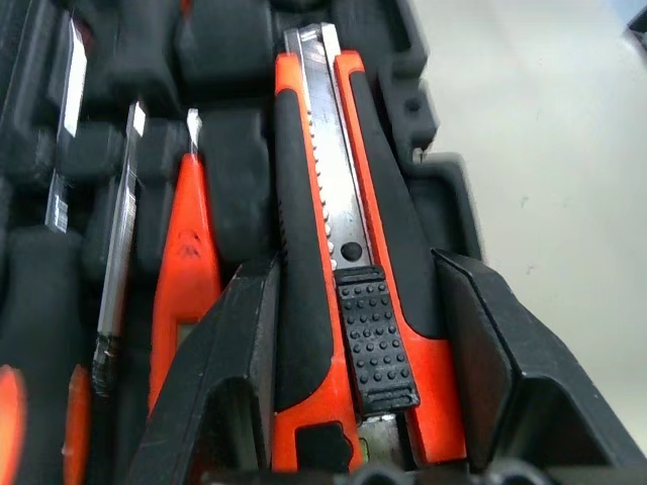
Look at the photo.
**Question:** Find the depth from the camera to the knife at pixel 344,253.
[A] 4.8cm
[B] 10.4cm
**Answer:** B

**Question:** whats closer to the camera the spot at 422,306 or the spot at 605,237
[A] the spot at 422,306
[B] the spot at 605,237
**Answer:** A

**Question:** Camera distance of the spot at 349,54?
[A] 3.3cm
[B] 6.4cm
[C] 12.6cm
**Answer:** C

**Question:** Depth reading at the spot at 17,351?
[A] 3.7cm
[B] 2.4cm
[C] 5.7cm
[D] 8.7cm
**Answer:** D

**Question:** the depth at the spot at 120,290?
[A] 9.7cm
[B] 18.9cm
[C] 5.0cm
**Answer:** A

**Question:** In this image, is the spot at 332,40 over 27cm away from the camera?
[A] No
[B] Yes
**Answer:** A

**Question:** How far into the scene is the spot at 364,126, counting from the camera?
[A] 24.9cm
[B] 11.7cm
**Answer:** B

